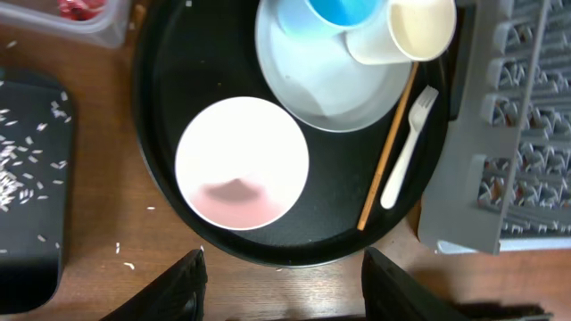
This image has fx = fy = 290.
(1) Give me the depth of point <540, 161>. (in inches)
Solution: Point <540, 161> sits about 17.3 inches away.
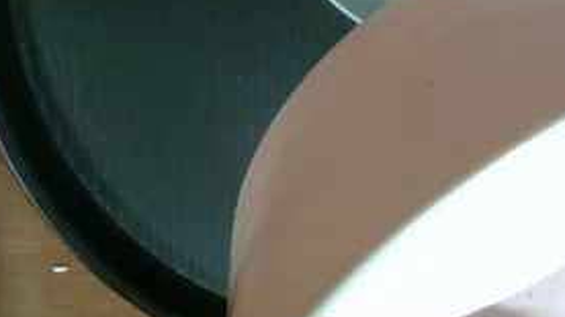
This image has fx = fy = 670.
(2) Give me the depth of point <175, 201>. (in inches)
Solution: Point <175, 201> sits about 11.4 inches away.
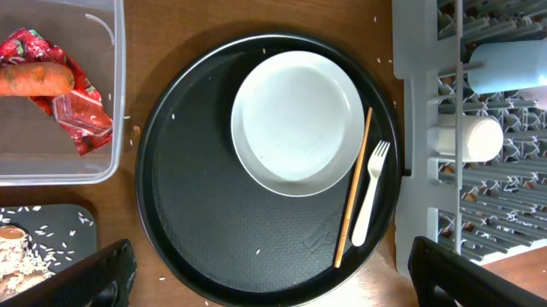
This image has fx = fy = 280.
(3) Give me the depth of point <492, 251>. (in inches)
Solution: Point <492, 251> sits about 16.2 inches away.
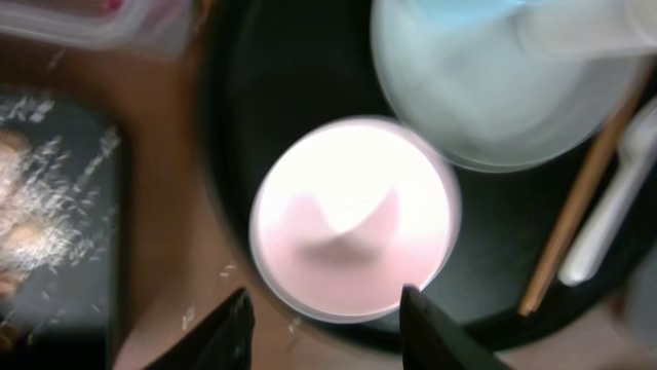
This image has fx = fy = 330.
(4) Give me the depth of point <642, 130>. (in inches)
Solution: Point <642, 130> sits about 9.9 inches away.
